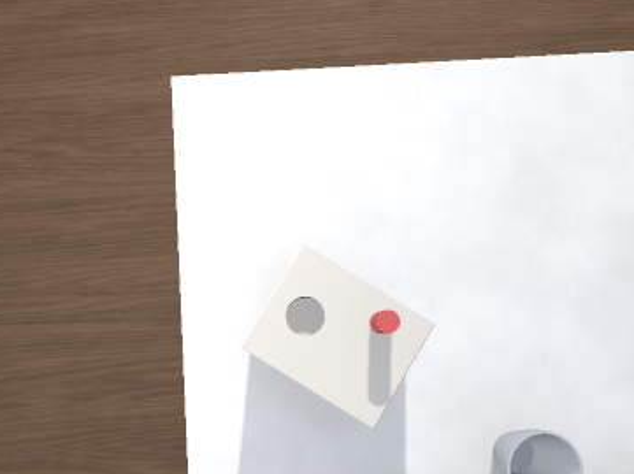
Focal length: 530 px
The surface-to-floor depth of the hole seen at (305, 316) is 1.2 cm.
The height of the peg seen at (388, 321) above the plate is 2.3 cm.
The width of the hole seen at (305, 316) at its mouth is 2.2 cm.
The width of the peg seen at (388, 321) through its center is 1.2 cm.
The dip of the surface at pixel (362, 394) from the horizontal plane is 0 degrees.
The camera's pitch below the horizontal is 79 degrees.
